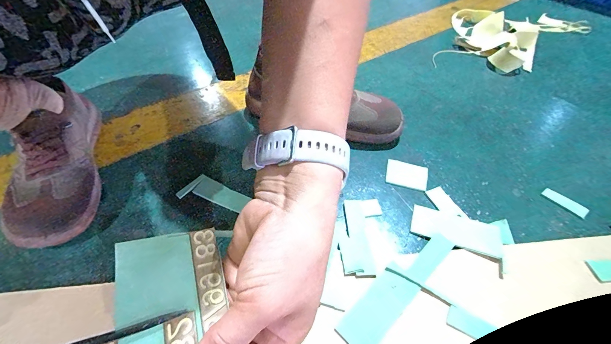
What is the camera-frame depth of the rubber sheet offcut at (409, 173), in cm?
39.2
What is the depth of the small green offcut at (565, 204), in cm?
36.1
